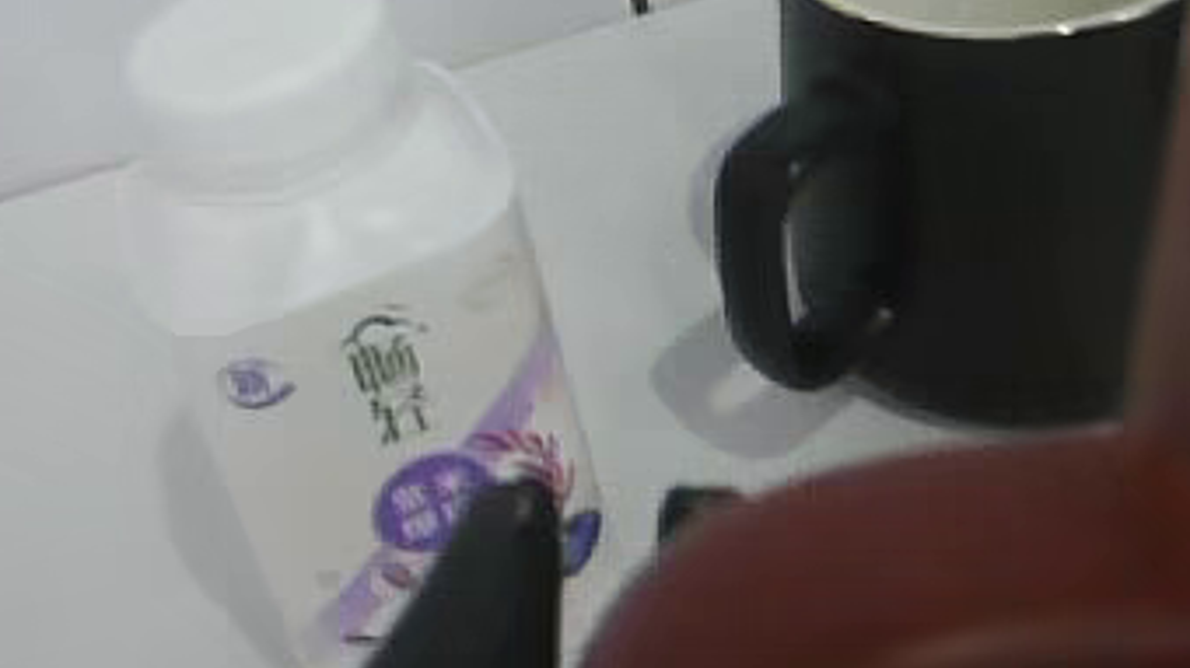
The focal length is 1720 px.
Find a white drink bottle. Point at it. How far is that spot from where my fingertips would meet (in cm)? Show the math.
Where the fingertips would meet: at (596, 599), depth ≈ 12.0 cm
White drink bottle: at (334, 309), depth ≈ 24.0 cm
Ahead = object depth − fingertip depth = 24.0 − 12.0 = 12.0 cm
Right of the fingertips ≈ -3.4 cm
Down from the fingertips ≈ -0.9 cm
Total distance = √(ahead² + right² + down²) = √(12.0² + (-3.4)² + (-0.9)²) = 12.5 cm
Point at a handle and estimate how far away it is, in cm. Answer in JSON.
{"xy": [946, 589], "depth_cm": 7.6}
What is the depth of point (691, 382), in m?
0.34
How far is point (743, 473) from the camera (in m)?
0.32
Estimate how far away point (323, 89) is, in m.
0.23
